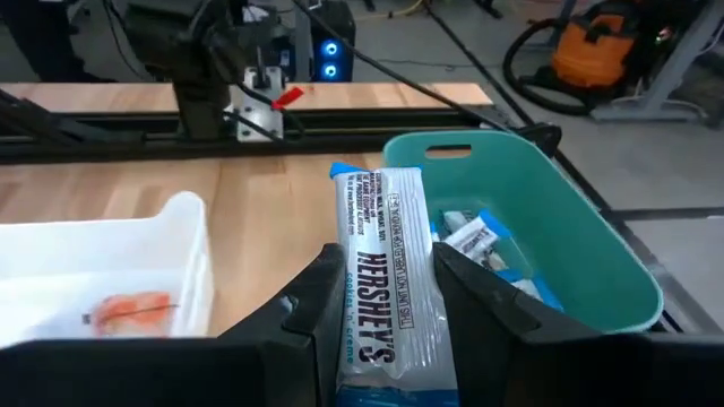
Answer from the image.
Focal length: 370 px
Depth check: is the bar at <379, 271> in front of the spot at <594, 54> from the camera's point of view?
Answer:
Yes.
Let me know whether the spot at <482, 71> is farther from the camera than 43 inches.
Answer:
Yes.
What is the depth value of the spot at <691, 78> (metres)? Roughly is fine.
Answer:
2.52 metres.
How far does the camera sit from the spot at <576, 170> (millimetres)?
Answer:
1903 millimetres.
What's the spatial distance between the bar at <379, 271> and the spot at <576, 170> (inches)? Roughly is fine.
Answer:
84 inches.
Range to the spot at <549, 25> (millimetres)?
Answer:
3103 millimetres.
